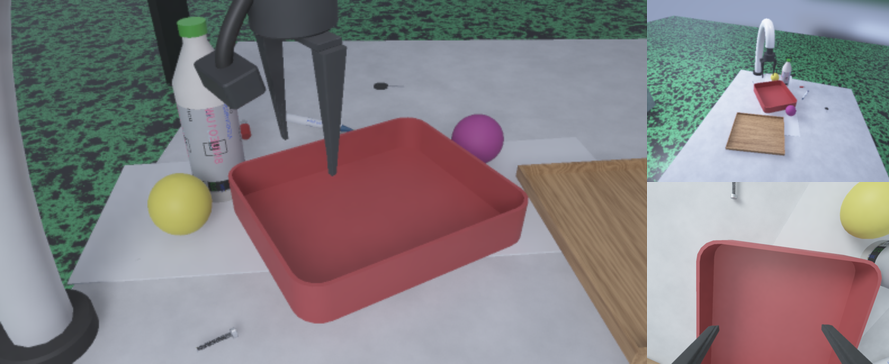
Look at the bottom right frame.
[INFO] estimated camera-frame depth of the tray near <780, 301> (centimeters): 23
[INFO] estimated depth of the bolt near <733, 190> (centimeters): 18
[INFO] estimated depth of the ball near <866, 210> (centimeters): 14
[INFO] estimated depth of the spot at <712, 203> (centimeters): 19
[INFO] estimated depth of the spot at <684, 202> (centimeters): 19
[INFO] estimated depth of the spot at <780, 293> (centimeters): 22
